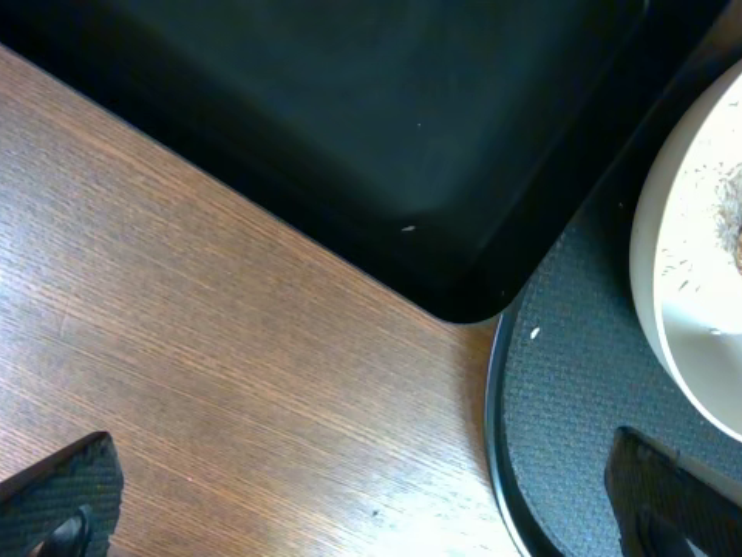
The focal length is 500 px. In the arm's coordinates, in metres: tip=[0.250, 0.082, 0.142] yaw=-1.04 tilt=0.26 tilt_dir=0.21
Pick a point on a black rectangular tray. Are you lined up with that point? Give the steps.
Black rectangular tray: at (419, 123)
Spot straight below the gripper: (339, 283)
Gap right in the picture ≈ 0.036 m
Gap up in the picture ≈ 0.076 m
Picture right, in the arm's axes = (cos(yaw), sin(yaw)) = (cos(-1.04), sin(-1.04)) = (0.506, -0.862)
Picture up, in the arm's axes = (-sin(yaw), cos(yaw)) = (0.862, 0.506)
Move = gap right · picture right + gap up · picture up = 0.036 · (0.506, -0.862) + 0.076 · (0.862, 0.506) = (0.084, 0.007) m
New position = tip + move = (0.250, 0.082) + (0.084, 0.007) = (0.334, 0.089) m
Distance to move = √(0.084² + 0.007²) = 0.084 m
Lined up (within 0.02 m)? 0.084 ≥ 0.02, so no
